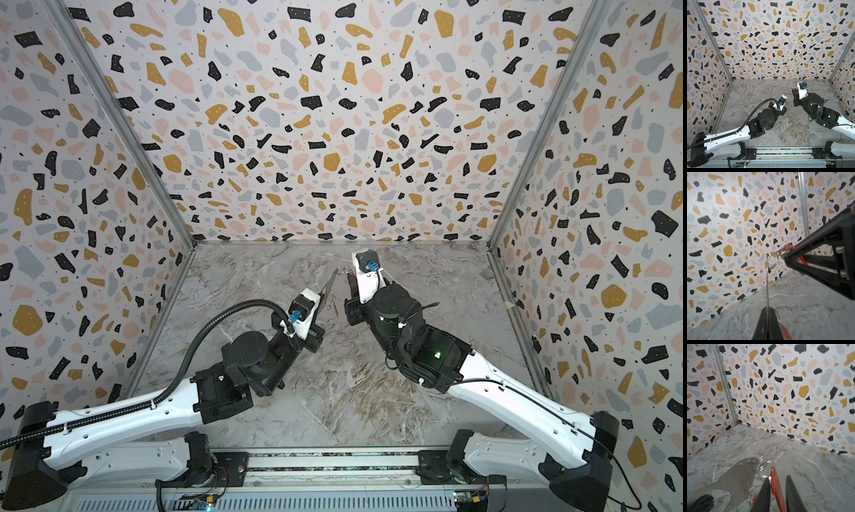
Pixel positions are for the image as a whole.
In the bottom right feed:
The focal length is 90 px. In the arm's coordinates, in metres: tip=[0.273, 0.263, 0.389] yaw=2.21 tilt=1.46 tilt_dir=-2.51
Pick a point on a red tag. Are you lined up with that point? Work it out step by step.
Red tag: pixel (777, 489)
Going straight down, the gripper lands at: (777, 480)
Error right in the image ≈ 0.000 m
Error up in the image ≈ -0.011 m
Image right, in the arm's axes = (cos(yaw), sin(yaw)) = (cos(2.21), sin(2.21)) = (-0.597, 0.803)
Image up, in the arm's axes = (-sin(yaw), cos(yaw)) = (-0.803, -0.597)
Move = error right · image right + error up · image up = 0.000 · (-0.597, 0.803) + (-0.011) · (-0.803, -0.597) = (0.009, 0.007) m
New position = tip + move = (0.273, 0.263) + (0.009, 0.007) = (0.282, 0.270) m
Distance to move = √(0.009² + 0.007²) = 0.011 m
Lined up (within 0.02 m)? 0.011 < 0.02, so yes
